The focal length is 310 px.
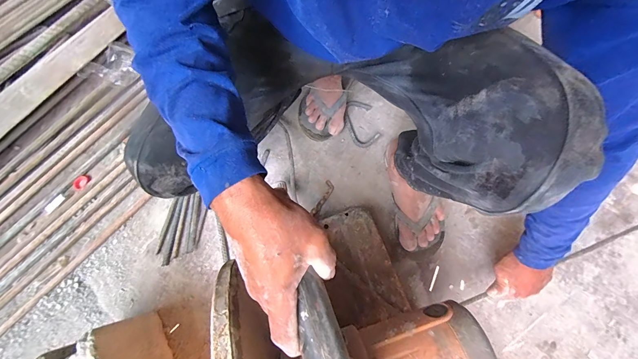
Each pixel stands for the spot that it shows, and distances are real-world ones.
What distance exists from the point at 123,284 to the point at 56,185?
27.5cm

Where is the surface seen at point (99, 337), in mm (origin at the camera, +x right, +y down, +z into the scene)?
(-324, 233, 455)

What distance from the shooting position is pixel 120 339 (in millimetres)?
490

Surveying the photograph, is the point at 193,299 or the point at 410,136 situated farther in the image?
the point at 193,299

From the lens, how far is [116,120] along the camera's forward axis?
28.67 inches

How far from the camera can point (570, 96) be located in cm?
21.8

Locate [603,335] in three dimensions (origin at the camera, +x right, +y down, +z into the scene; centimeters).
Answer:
(57.3, 31.5, 61.9)

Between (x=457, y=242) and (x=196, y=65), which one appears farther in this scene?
(x=457, y=242)

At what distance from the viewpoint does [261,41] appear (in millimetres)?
438

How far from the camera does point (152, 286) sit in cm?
64.8

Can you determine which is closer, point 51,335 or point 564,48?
point 564,48

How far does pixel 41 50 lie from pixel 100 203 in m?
0.425

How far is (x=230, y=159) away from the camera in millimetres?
235

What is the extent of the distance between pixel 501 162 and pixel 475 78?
0.078m

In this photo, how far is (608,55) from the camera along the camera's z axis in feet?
0.821

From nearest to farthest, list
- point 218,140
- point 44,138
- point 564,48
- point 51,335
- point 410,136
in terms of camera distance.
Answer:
point 218,140
point 564,48
point 410,136
point 51,335
point 44,138

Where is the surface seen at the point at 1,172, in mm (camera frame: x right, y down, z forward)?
(-712, -15, 690)

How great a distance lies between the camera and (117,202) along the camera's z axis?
680 mm

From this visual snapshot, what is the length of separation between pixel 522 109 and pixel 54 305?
859mm

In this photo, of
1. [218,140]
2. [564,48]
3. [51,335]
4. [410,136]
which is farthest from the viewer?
[51,335]

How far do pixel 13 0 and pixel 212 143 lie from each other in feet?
3.066

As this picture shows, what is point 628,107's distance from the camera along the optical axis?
280mm

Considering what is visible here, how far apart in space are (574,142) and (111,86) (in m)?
0.876
